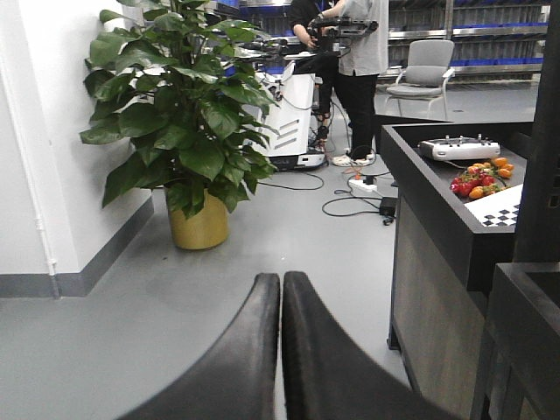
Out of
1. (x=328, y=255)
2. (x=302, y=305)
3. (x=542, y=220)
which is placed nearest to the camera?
(x=302, y=305)

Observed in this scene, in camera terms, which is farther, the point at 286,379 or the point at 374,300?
the point at 374,300

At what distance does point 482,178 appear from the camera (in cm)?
95.4

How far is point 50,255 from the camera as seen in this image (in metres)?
1.767

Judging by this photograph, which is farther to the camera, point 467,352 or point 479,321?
point 467,352

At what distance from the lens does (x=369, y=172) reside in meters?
3.208

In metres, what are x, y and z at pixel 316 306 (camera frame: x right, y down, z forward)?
(0.009, 0.025, 0.098)

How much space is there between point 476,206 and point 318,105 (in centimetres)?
254.4

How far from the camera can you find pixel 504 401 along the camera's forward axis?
628 millimetres

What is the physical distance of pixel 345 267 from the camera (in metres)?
1.962

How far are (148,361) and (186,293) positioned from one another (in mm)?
378

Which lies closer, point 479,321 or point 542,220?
point 542,220

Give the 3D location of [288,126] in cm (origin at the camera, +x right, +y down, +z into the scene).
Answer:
(7.9, -51.4, 317.7)

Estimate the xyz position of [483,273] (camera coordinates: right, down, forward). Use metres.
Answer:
(0.305, 0.114, 0.645)

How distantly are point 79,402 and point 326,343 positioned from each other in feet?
4.758

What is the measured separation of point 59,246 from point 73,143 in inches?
16.41

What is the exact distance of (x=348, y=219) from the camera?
2.454 meters

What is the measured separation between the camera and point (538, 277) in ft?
1.718

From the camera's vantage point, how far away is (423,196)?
2.893 ft

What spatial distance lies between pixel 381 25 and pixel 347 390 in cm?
307.3

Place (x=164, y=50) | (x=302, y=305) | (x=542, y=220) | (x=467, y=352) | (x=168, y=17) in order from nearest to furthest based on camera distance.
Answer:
1. (x=302, y=305)
2. (x=542, y=220)
3. (x=467, y=352)
4. (x=168, y=17)
5. (x=164, y=50)

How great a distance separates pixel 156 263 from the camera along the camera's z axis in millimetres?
2031

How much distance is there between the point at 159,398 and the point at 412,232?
3.763 ft
